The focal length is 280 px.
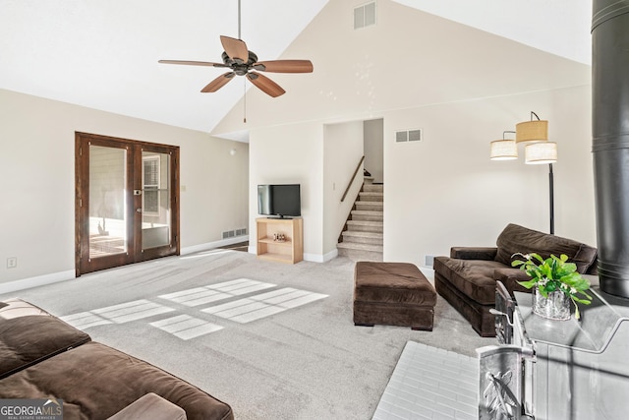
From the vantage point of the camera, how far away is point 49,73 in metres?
3.75

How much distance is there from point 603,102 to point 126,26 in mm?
4886

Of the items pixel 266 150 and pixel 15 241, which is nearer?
pixel 15 241

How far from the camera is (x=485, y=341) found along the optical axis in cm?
251

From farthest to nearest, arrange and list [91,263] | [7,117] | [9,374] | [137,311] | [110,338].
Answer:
[91,263] > [7,117] > [137,311] > [110,338] > [9,374]

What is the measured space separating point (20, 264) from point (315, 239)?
439 cm

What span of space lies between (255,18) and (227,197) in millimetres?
3944

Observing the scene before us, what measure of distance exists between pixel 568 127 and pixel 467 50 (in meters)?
1.65

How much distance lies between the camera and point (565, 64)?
3.48 m

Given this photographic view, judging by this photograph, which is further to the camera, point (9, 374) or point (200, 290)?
point (200, 290)

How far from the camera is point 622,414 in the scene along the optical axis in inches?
53.6

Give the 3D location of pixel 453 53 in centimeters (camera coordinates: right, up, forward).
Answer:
(201, 226, 405)

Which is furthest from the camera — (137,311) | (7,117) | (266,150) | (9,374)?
(266,150)

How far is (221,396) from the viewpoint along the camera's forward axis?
5.97 feet

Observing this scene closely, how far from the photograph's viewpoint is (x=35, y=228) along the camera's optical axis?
4.03m

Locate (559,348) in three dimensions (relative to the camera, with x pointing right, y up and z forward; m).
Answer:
(1.26, -0.71, 1.45)

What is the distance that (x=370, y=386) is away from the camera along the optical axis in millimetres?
1929

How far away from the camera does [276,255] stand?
226 inches

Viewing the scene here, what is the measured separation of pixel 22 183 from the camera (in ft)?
12.8

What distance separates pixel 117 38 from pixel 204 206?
3539 mm

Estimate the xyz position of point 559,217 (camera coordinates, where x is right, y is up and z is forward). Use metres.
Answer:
(3.14, -0.10, 3.59)

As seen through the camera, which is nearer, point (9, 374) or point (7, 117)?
point (9, 374)

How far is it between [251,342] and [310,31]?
5151 millimetres
